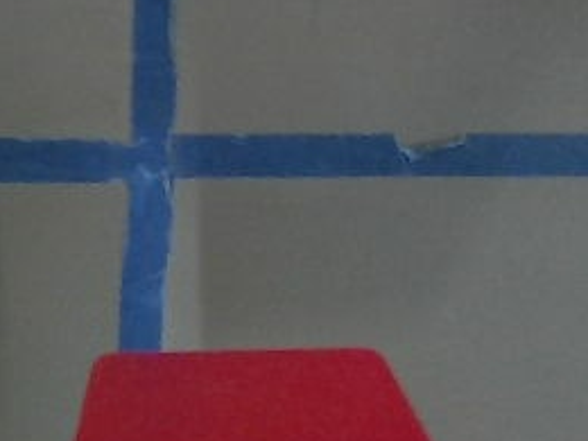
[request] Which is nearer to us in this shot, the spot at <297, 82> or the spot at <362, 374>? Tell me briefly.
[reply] The spot at <362, 374> is closer to the camera.
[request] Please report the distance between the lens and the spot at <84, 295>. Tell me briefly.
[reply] Maybe 9.1 in.
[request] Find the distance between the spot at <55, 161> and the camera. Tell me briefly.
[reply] The spot at <55, 161> sits about 8.8 in away.
